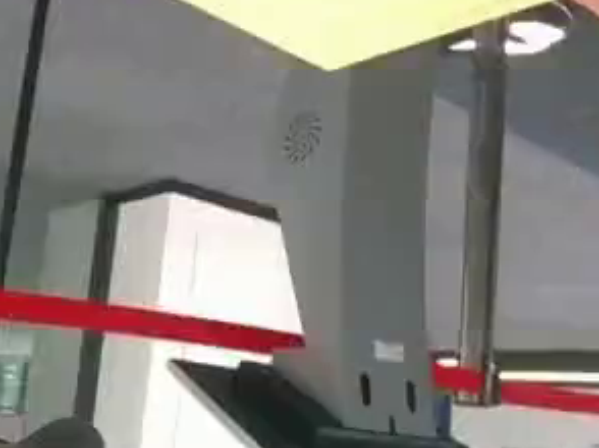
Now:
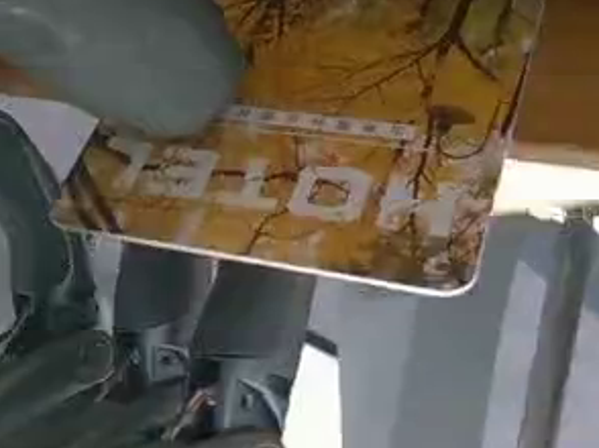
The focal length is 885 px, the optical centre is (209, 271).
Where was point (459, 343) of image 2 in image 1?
[388, 188]
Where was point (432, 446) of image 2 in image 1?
[378, 287]
